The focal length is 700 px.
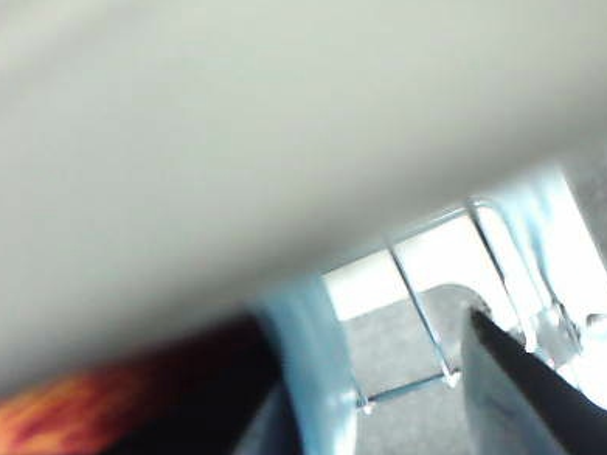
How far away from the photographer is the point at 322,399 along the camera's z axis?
4.49 inches

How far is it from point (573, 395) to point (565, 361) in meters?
0.139

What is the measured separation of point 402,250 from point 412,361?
0.131 ft

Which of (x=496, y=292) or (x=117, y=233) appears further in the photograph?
(x=496, y=292)

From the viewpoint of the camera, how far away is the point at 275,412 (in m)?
0.102

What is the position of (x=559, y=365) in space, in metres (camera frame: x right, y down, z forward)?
(0.084, 0.045, 0.223)

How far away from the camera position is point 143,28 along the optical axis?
106 mm

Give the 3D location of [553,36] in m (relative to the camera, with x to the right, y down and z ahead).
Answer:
(0.031, -0.023, 0.082)

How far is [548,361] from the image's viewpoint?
224 millimetres

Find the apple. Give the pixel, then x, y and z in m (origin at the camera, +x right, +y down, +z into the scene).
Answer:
(56, 418), at (-0.039, 0.030, 0.121)

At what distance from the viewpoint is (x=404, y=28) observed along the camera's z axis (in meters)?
0.088

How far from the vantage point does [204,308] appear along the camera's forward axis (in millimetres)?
110

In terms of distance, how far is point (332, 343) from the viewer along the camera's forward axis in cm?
12.5

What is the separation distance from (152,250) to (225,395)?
0.025 meters

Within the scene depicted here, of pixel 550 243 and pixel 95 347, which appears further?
pixel 550 243

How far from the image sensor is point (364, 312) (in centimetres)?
25.0

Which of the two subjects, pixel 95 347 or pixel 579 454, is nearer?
pixel 579 454
